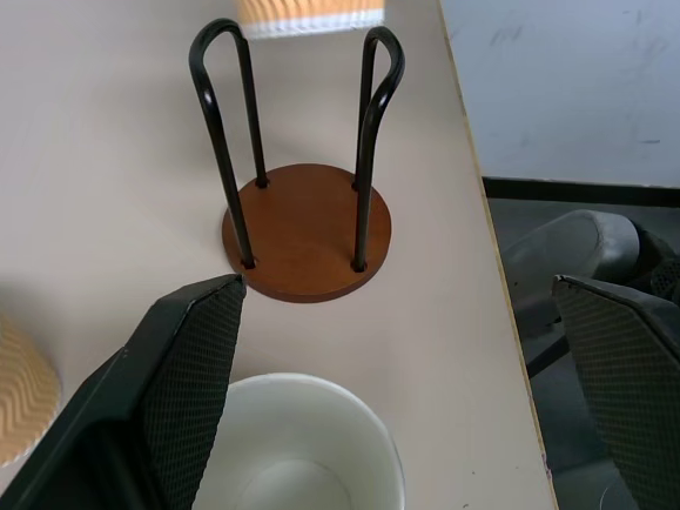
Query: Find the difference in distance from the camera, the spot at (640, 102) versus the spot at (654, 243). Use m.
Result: 0.483
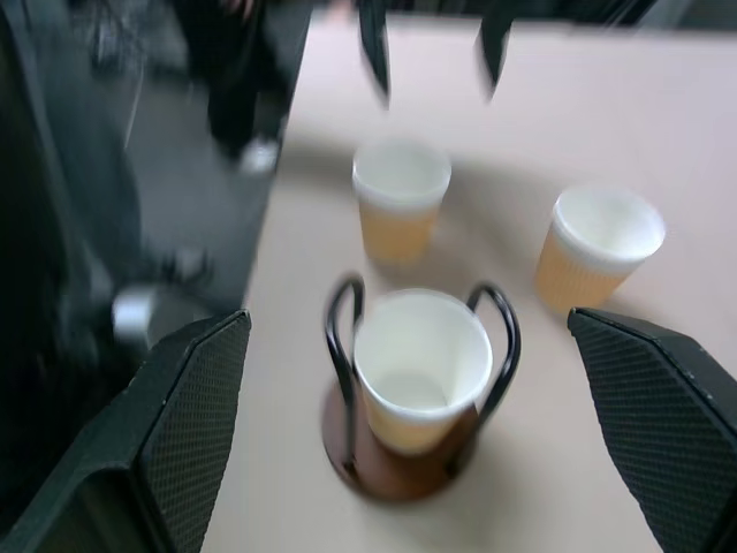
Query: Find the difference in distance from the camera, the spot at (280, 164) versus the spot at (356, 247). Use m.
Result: 0.069
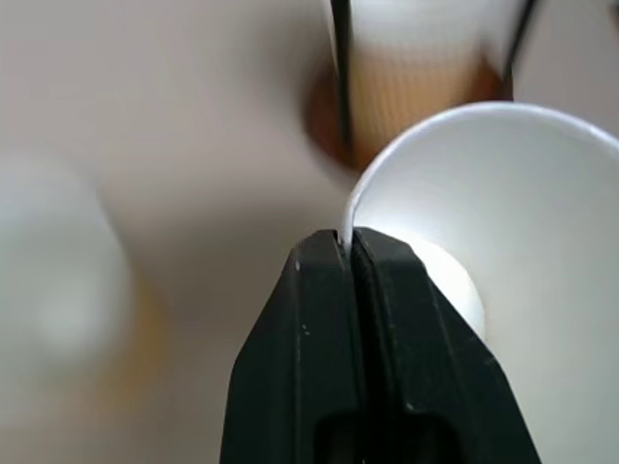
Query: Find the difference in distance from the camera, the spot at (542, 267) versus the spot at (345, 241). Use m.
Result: 0.047
